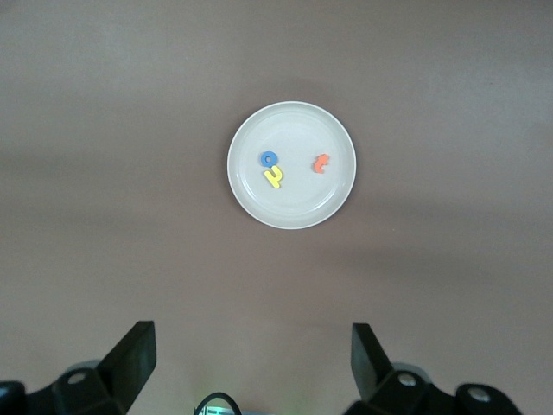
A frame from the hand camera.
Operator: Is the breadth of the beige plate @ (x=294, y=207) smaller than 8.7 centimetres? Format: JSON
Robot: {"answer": false}
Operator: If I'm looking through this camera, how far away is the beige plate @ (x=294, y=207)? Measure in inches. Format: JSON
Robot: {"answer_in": 21.9}
